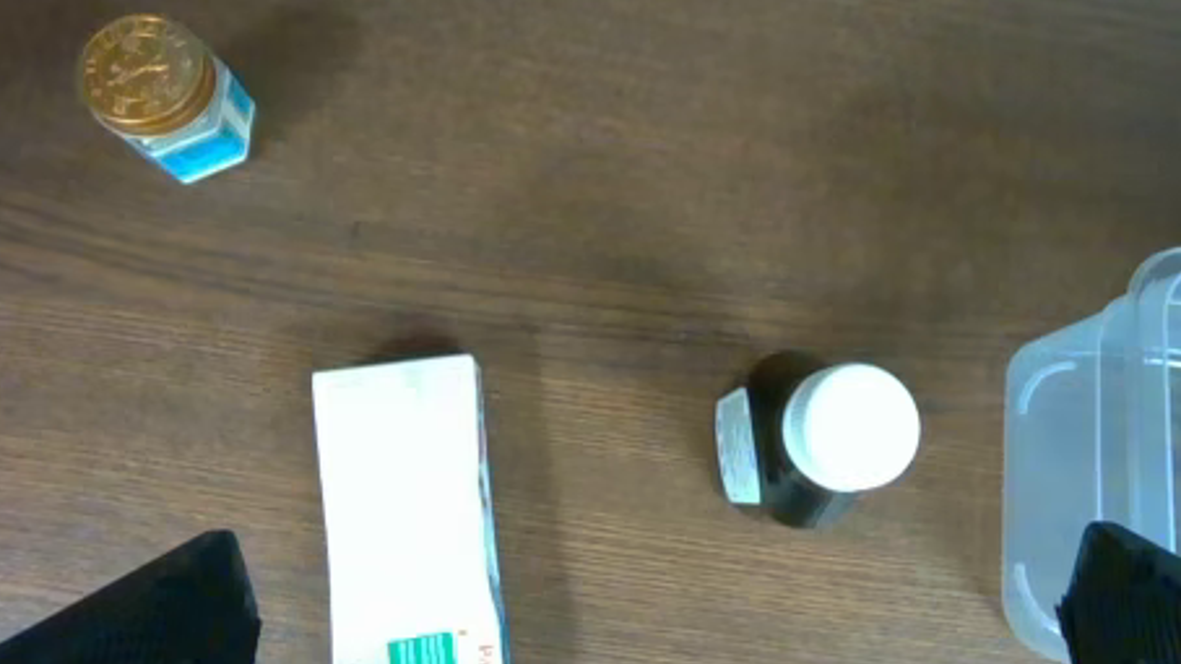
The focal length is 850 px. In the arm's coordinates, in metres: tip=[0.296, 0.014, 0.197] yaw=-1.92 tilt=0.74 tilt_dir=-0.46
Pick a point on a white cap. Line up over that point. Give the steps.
White cap: at (836, 438)
Spot straight below the gripper: (602, 536)
Gap right in the image ≈ 0.051 m
Gap up in the image ≈ 0.025 m
Image right, in the arm's axes = (cos(yaw), sin(yaw)) = (cos(-1.92), sin(-1.92)) = (-0.342, -0.940)
Image up, in the arm's axes = (-sin(yaw), cos(yaw)) = (0.940, -0.342)
Move = gap right × image right + gap up × image up = 0.051 × (-0.342, -0.940) + 0.025 × (0.940, -0.342) = (0.006, -0.056) m
Target = tip + move = (0.296, 0.014) + (0.006, -0.056) = (0.302, -0.042) m
Distance to move = √(0.006² + (-0.056)²) = 0.056 m
Lined up before the move (within 0.02 m)? 0.056 ≥ 0.02, so no
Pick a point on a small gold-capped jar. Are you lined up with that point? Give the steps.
Small gold-capped jar: at (159, 95)
Spot straight below the gripper: (602, 536)
Gap right in the image ≈ -0.146 m
Gap up in the image ≈ 0.133 m
Image right, in the arm's axes = (cos(yaw), sin(yaw)) = (cos(-1.92), sin(-1.92)) = (-0.342, -0.940)
Image up, in the arm's axes = (-sin(yaw), cos(yaw)) = (0.940, -0.342)
Move = gap right × image right + gap up × image up = -0.146 × (-0.342, -0.940) + 0.133 × (0.940, -0.342) = (0.175, 0.092) m
Target = tip + move = (0.296, 0.014) + (0.175, 0.092) = (0.471, 0.106) m
Distance to move = √(0.175² + 0.092²) = 0.198 m
Lined up (within 0.02 m)? 0.198 ≥ 0.02, so no
